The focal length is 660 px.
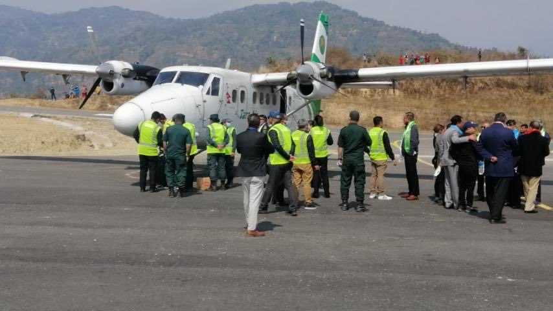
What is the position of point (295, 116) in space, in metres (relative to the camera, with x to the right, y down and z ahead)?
(0.68, -1.40, 23.61)

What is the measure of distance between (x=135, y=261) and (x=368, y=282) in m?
3.00

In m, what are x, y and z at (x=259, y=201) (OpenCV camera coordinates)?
(-0.27, 0.73, 10.35)

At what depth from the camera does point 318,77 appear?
2020 centimetres

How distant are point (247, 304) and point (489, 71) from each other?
49.0 ft

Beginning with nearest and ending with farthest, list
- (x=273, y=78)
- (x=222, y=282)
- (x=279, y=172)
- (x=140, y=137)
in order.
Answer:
(x=222, y=282), (x=279, y=172), (x=140, y=137), (x=273, y=78)

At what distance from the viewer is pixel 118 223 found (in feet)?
36.6

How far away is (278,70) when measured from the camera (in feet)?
215

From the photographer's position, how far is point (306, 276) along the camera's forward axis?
7918 millimetres

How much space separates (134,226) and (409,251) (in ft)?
14.8

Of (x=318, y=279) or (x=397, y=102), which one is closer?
(x=318, y=279)

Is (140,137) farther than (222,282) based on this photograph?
Yes

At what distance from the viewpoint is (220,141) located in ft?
51.2

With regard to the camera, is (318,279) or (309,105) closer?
(318,279)

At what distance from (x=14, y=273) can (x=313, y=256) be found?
3782mm

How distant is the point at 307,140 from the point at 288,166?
2.94 ft

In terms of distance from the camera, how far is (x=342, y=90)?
63.1m

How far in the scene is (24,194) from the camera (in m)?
14.4

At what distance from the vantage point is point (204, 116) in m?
18.2

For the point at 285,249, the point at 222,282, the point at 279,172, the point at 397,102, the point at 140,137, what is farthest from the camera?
the point at 397,102

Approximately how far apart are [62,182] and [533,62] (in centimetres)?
1336

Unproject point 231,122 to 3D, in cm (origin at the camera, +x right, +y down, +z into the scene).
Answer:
(-133, -98, 1941)

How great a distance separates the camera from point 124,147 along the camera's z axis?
30953 millimetres
